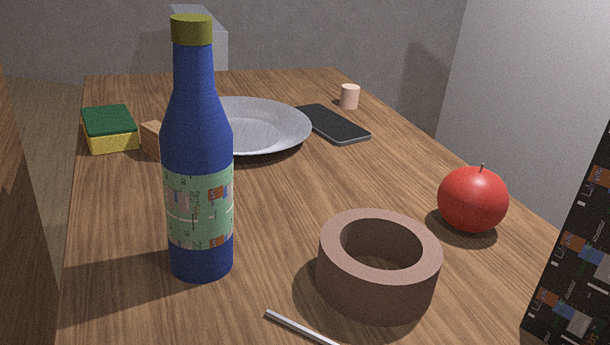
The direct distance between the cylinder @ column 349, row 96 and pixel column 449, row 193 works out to 369 millimetres.
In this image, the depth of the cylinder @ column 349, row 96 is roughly 822 millimetres.
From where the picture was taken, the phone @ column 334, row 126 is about 741 millimetres away.
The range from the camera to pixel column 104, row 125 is 618 millimetres.
